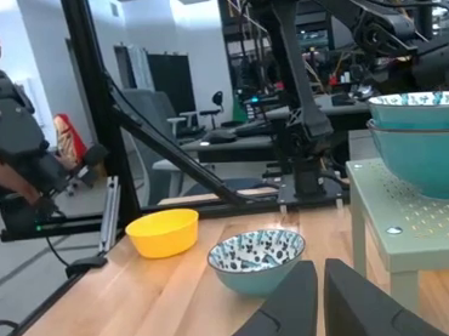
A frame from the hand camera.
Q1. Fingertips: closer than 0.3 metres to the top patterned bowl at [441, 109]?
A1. yes

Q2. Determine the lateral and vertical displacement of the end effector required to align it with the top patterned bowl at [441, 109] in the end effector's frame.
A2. right by 0.081 metres, up by 0.029 metres

